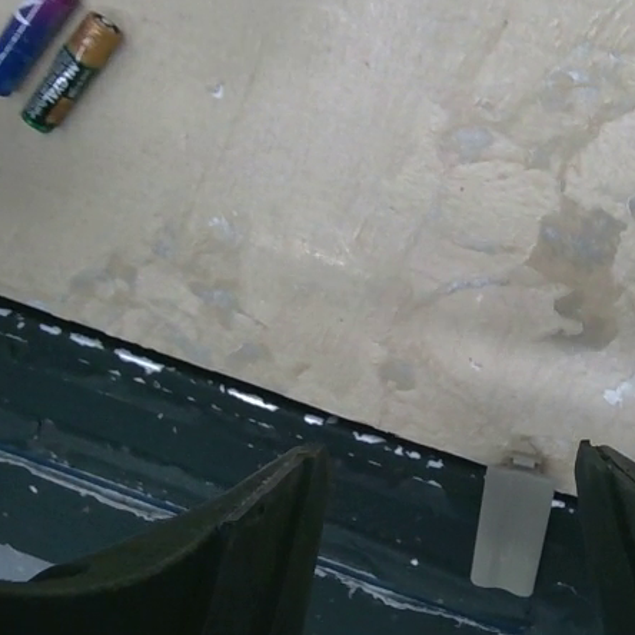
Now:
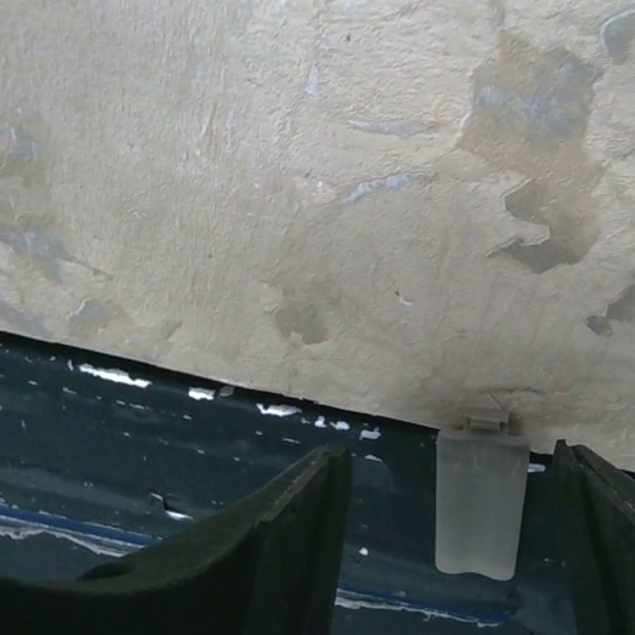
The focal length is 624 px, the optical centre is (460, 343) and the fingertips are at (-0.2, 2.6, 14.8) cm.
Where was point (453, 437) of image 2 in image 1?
[497, 472]
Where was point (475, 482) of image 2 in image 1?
[510, 510]
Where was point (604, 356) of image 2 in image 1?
[615, 421]
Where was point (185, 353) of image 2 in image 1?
[307, 388]
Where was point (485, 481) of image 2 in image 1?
[518, 510]
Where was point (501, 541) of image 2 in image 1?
[525, 562]
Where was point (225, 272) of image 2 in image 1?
[349, 332]
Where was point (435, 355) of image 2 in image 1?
[491, 408]
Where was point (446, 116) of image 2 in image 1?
[520, 244]
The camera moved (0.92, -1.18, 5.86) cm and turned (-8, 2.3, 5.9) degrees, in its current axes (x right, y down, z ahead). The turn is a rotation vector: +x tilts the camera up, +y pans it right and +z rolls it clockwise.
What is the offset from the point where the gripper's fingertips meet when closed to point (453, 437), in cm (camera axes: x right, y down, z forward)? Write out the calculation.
In image 1: (497, 472)
Lens distortion: small
Corrected for the turn = (497, 472) rotated by (8, -2.3, -5.9) degrees = (480, 380)
Parallax in y = 380 − 437 = -57 px
Pixels from centre = 380 − 343 = 37 px
Depth = (focal length × move down − pixels from centre × move ahead) / parallax = (624 × (-1.18) − 37 × 5.86) / (-57) = (-736.32 − 216.82) / (-57) = -953.14 / (-57) = 16.7 cm
Right of the camera = (x − centre x) × depth / focal length = (453 − 460) × 16.7 / 624 = -0.2 cm
Down from the camera = (y − centre y) × depth / focal length = (437 − 343) × 16.7 / 624 = 2.5 cm
Offset = (right, down, depth) − fingertips = (-0.2, 2.5, 16.7) − (-0.2, 2.6, 14.8) = (0.0, -0.1, 1.9) cm
Between the fingers? maybe
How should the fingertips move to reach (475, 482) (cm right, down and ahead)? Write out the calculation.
In image 1: (510, 510)
Lens distortion: small
Corrected for the turn = (510, 510) rotated by (8, -2.3, -5.9) degrees = (496, 415)
Parallax in y = 415 − 482 = -67 px
Pixels from centre = 415 − 343 = 72 px
Depth = (focal length × move down − pixels from centre × move ahead) / parallax = (624 × (-1.18) − 72 × 5.86) / (-67) = (-736.32 − 421.92) / (-67) = -1158.24 / (-67) = 17.3 cm
Right of the camera = (x − centre x) × depth / focal length = (475 − 460) × 17.3 / 624 = 0.4 cm
Down from the camera = (y − centre y) × depth / focal length = (482 − 343) × 17.3 / 624 = 3.9 cm
Offset = (right, down, depth) − fingertips = (0.4, 3.9, 17.3) − (-0.2, 2.6, 14.8) = (0.6, 1.3, 2.5) cm
Between the fingers? no
